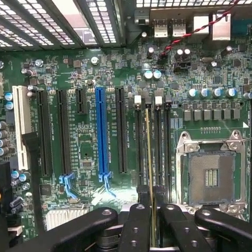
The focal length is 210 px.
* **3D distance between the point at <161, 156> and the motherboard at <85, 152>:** 82 mm
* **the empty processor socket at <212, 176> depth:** 220 mm
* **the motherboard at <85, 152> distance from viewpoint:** 227 mm
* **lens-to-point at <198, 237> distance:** 77 mm
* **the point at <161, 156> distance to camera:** 221 mm
